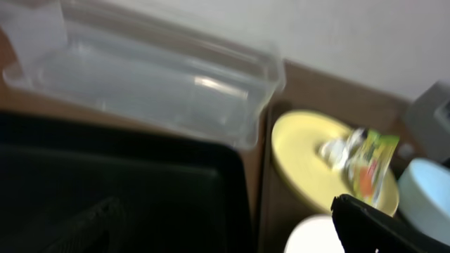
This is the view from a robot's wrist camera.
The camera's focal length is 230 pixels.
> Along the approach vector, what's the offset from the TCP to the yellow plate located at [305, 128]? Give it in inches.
10.2 inches
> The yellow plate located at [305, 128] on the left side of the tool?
No
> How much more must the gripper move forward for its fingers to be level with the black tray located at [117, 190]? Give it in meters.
0.098 meters
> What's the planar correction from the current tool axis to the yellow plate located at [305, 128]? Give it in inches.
5.0 inches to the right and 3.7 inches down
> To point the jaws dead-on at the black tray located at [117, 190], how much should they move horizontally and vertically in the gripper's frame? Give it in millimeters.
104 millimeters to the left and 79 millimeters down
